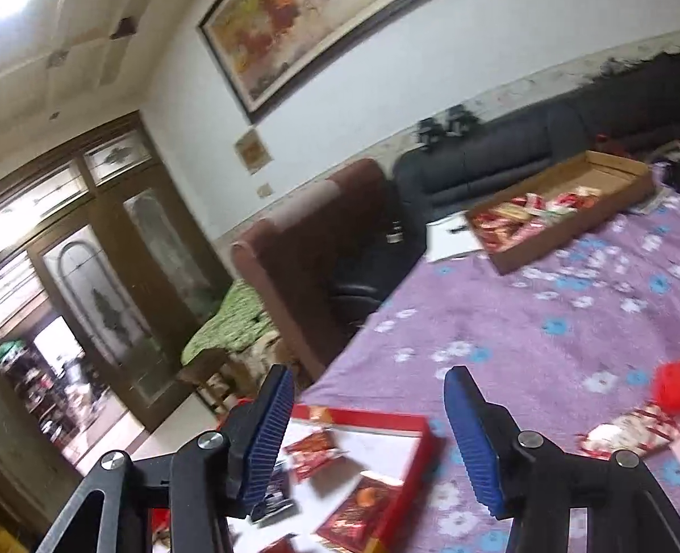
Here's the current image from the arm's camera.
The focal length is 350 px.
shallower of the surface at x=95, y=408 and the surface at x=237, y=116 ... the surface at x=237, y=116
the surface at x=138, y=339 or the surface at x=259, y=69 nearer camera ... the surface at x=259, y=69
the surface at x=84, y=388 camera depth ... 9.8 feet
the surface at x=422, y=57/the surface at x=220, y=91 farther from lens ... the surface at x=220, y=91
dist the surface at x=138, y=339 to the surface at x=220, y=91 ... 7.0 feet
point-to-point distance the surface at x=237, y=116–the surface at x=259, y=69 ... 1.5 feet
